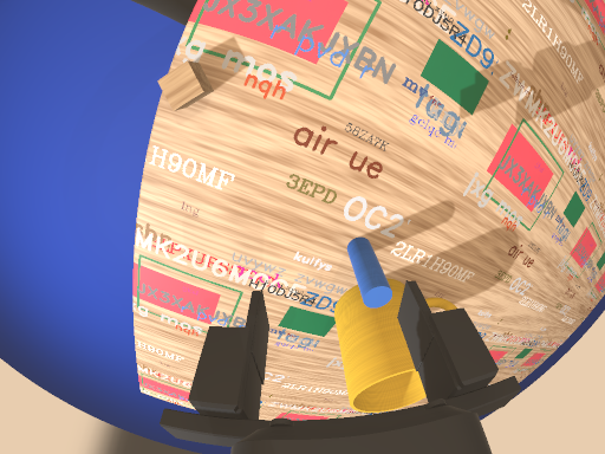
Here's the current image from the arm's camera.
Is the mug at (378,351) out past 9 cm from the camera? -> Yes.
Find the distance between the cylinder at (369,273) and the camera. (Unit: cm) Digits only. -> 18.6
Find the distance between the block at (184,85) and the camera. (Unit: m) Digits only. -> 0.138
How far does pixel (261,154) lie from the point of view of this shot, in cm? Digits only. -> 18.8
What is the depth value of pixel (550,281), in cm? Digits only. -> 29.2
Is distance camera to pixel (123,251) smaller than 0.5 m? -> No.
